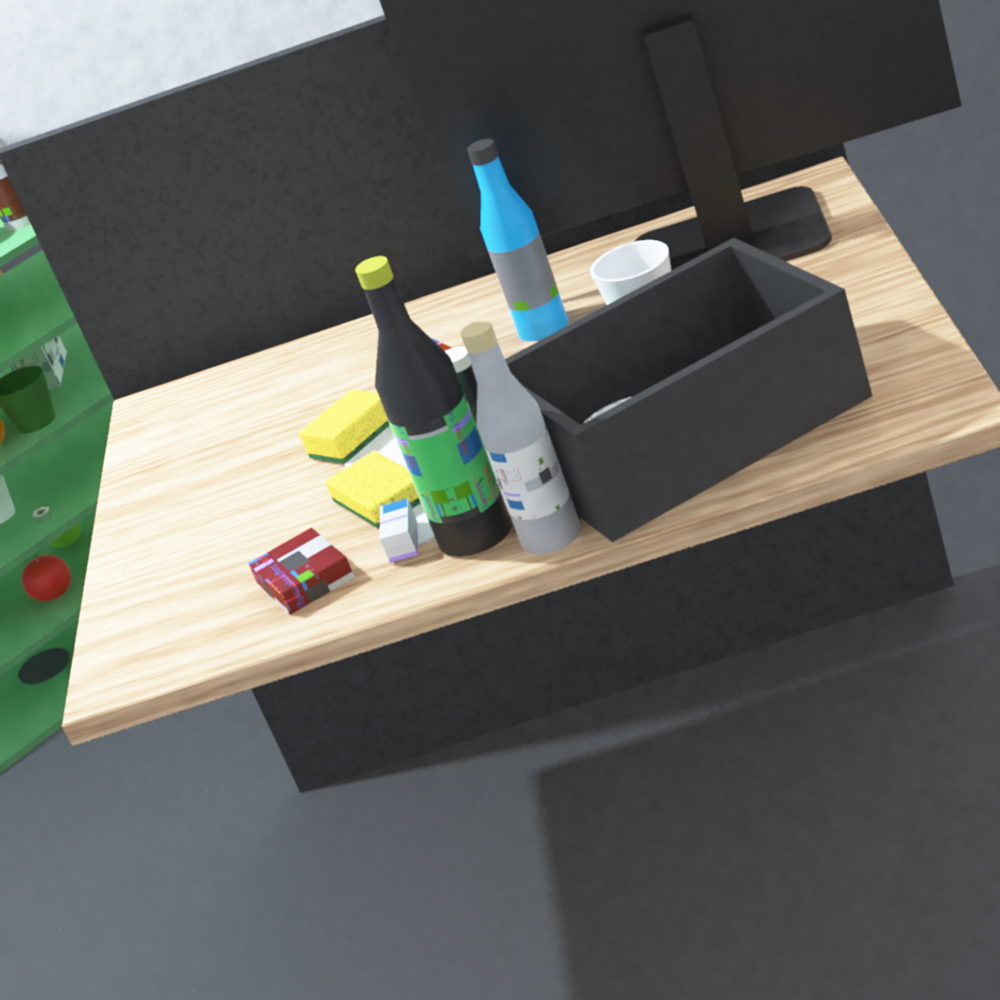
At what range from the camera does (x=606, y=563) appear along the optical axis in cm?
194.7

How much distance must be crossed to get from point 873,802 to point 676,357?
731mm

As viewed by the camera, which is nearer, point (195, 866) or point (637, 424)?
point (637, 424)

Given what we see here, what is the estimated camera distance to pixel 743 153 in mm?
2337

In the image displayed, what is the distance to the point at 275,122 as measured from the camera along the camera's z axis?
8.089 ft

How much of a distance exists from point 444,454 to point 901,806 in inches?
35.69

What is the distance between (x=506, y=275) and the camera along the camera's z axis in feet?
7.579

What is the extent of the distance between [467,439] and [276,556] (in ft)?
0.825

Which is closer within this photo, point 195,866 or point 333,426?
point 333,426

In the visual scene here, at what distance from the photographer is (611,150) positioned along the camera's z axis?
233.0 cm

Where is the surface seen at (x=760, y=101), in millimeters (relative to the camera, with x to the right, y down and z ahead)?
(288, -441, 2306)

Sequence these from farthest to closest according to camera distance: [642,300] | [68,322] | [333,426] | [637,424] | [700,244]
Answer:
[68,322] > [700,244] > [333,426] > [642,300] > [637,424]

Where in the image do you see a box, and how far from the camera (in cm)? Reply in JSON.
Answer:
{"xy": [301, 570], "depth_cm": 203.1}

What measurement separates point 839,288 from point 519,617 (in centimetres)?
99.5

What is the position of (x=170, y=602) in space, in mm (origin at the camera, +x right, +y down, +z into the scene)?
(-334, 104, 2114)

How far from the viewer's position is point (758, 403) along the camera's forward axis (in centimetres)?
195.7

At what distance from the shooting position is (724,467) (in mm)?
1966

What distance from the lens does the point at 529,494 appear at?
1.932m

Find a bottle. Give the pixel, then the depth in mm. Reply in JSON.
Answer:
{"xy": [519, 448], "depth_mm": 1907}
